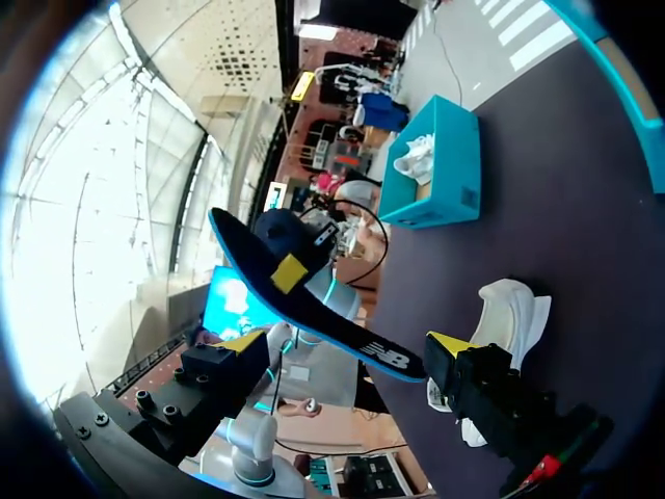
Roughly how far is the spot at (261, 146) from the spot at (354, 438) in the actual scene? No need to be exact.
Approximately 787 cm.
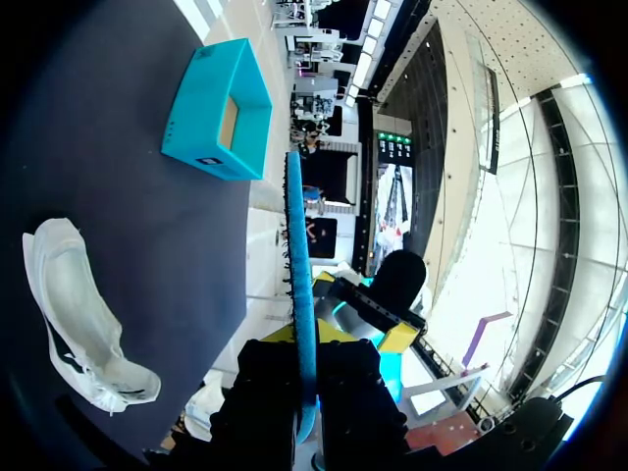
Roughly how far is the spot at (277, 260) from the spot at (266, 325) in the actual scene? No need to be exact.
Approximately 202 cm.
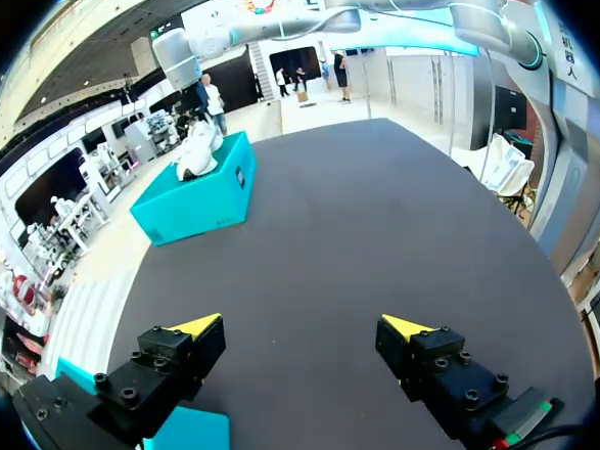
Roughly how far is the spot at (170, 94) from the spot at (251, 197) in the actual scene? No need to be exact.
Approximately 800 cm.
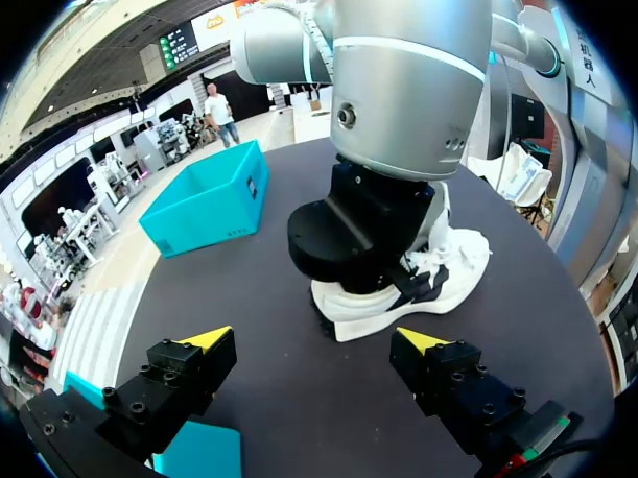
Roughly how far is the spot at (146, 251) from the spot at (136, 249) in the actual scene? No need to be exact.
Approximately 36 cm.
